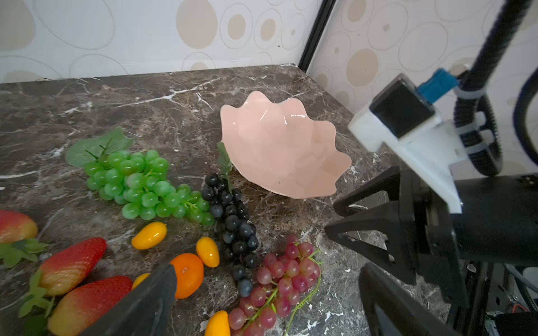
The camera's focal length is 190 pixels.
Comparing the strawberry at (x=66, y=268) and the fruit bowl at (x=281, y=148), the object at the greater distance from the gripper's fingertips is the fruit bowl.
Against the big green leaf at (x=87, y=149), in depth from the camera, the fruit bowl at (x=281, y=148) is farther.
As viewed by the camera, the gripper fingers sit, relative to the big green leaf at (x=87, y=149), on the right.
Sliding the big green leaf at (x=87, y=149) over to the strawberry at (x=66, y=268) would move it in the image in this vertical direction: down.
